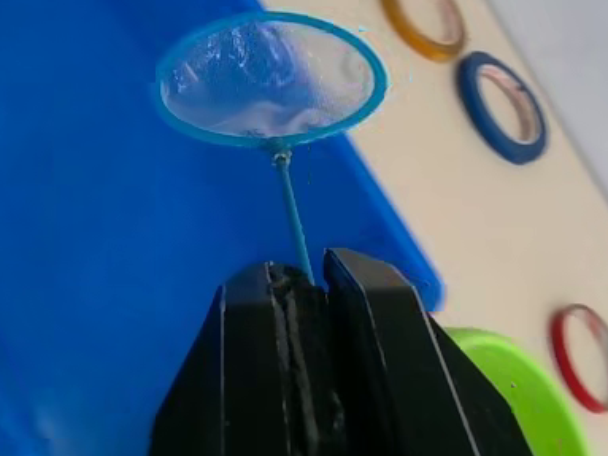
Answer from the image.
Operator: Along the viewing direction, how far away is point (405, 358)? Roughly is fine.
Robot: 7 centimetres
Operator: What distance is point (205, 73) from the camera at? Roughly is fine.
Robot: 20 centimetres
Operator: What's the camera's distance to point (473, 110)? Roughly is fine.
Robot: 52 centimetres
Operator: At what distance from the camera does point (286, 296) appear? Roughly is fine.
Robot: 8 centimetres
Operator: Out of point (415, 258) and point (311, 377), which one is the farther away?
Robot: point (415, 258)
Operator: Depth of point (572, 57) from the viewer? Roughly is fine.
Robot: 62 centimetres
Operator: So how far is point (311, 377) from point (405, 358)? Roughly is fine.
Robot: 1 centimetre
